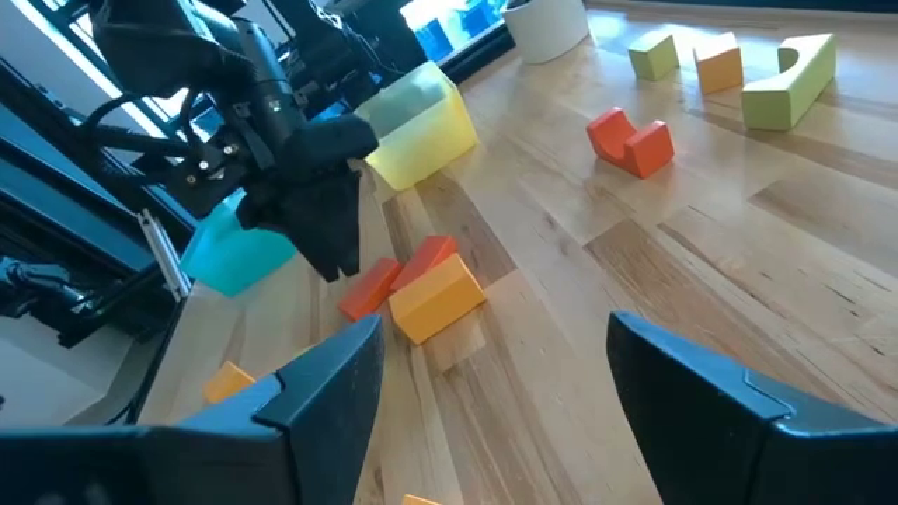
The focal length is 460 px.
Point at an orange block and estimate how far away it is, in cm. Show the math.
Location: (637, 152)
Edge pixels: (594, 121), (669, 159)
Size in the image = √((669 − 594)² + (159 − 121)²) = 84 px
Actual size ≈ 6.4 cm
Distance = focal length × actual size ÷ size in the image = 460 × 6.4 ÷ 84 = 35.0 cm
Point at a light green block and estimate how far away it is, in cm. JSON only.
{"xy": [778, 97], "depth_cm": 28.1}
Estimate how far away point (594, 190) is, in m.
0.352
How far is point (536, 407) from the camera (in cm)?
24.5
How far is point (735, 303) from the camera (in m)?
0.230
